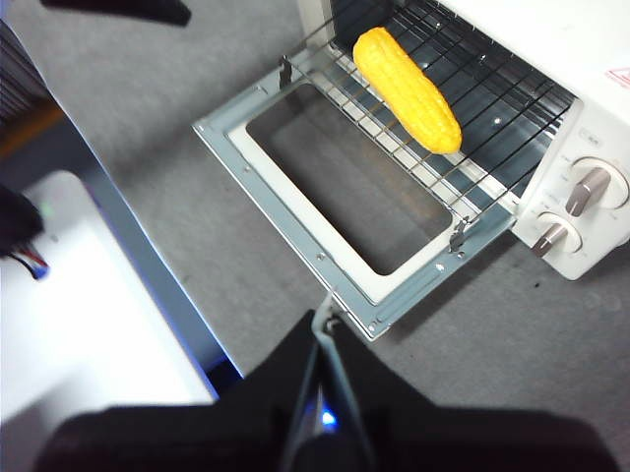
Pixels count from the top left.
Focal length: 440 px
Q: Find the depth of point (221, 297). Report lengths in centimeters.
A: about 43.8cm
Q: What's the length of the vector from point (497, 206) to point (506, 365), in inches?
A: about 5.3in
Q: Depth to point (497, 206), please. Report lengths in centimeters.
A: about 38.7cm
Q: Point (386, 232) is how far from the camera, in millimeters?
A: about 441mm
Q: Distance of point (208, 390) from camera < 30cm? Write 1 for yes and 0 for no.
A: 0
